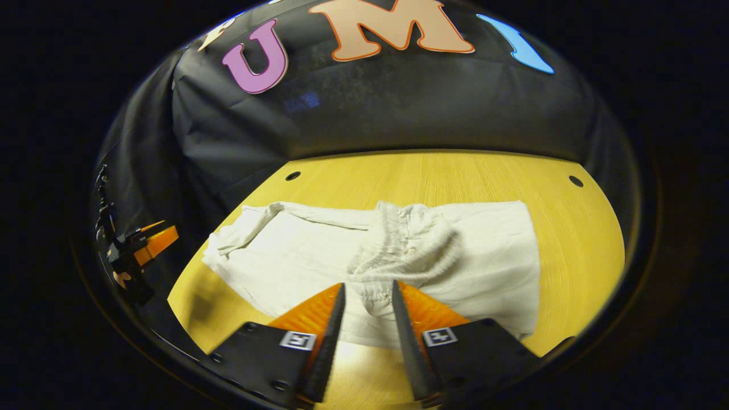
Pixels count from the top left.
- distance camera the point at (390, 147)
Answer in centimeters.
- 54.8 cm
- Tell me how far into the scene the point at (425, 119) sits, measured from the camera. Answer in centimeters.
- 42.2 cm
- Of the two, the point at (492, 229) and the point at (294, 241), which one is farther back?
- The point at (294, 241)
